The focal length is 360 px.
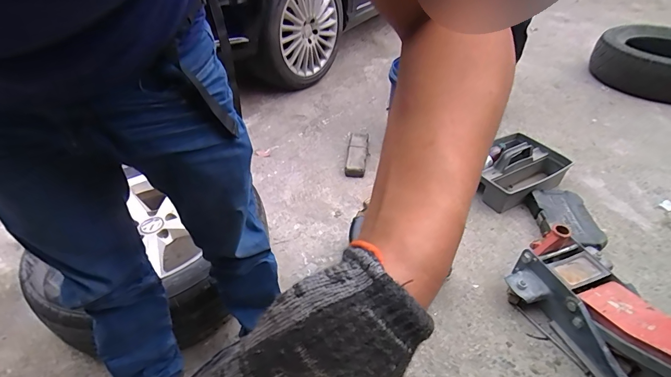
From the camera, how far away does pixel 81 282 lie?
1.998 feet

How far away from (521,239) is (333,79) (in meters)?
1.376

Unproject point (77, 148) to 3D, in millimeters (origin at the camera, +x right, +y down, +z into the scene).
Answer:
(-335, -52, 470)

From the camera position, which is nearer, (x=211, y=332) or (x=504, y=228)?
(x=211, y=332)

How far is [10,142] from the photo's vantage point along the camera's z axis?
0.442 metres

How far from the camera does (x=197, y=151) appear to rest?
531mm

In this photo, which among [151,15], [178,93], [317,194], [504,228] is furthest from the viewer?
[317,194]

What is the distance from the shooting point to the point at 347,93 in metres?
2.011

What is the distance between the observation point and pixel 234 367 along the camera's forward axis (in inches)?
5.98

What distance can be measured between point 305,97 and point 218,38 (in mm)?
1476

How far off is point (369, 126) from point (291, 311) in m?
1.662

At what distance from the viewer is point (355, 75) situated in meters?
2.204

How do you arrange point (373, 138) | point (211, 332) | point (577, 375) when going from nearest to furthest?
1. point (577, 375)
2. point (211, 332)
3. point (373, 138)

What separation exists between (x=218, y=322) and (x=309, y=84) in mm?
1417

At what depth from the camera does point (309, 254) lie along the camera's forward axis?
126.0 cm

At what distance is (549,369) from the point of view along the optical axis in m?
0.899

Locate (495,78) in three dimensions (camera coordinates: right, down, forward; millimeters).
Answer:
(100, -69, 226)

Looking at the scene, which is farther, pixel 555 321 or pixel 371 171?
pixel 371 171

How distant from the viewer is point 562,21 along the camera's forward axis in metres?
1.659

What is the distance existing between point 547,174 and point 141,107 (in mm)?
1246

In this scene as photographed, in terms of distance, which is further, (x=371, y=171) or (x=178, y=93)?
(x=371, y=171)

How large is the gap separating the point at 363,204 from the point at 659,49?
96.1 cm

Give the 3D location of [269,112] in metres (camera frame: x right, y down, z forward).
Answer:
(-0.344, -0.395, 1.882)
